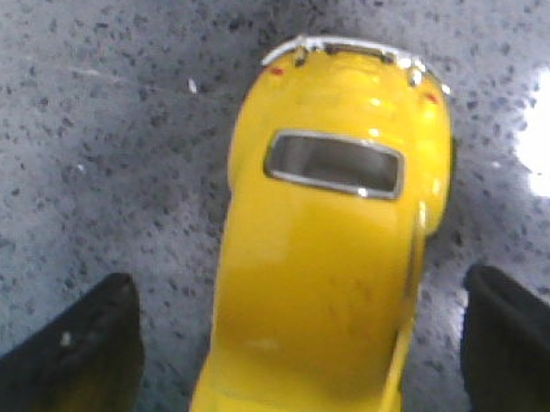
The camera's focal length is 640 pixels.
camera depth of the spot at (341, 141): 11.5 centimetres.
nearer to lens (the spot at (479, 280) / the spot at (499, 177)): The spot at (479, 280).
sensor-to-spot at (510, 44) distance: 13.5 centimetres.
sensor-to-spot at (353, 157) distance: 11.4 centimetres.
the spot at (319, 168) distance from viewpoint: 11.4 centimetres.
